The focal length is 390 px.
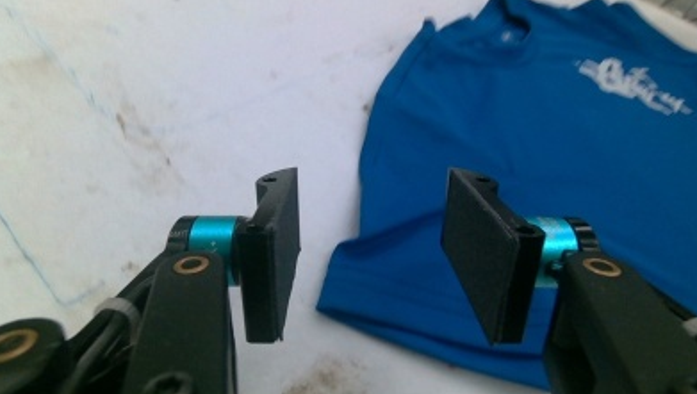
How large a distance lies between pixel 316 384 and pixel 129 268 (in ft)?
0.260

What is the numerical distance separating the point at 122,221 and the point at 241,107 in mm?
86

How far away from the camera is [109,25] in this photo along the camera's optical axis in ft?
0.728

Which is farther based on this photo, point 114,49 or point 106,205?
point 114,49

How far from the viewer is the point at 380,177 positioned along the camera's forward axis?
191 millimetres

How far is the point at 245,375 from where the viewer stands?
126 mm

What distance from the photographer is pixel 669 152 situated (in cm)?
27.4

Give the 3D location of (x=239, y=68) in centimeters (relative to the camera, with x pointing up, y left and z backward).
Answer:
(7.5, 6.4, -22.5)

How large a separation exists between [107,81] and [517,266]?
0.209 metres

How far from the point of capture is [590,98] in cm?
29.7

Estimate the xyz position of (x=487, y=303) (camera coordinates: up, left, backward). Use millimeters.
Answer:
(-24, -31, -88)

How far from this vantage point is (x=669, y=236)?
217 millimetres

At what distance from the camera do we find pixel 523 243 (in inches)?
3.00

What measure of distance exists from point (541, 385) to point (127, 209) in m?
0.174

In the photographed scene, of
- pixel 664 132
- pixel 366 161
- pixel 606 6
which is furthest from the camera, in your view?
pixel 606 6

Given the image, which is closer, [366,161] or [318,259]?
[318,259]

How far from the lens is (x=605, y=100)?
11.84 inches

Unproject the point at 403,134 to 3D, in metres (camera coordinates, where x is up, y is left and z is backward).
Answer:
(0.035, -0.031, -0.216)

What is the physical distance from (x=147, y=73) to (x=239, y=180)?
8.8 cm

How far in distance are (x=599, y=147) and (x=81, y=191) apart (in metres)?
0.294

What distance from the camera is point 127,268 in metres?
0.139

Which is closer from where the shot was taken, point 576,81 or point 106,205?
point 106,205

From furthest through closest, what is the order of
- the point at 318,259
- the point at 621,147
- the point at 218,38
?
1. the point at 621,147
2. the point at 218,38
3. the point at 318,259
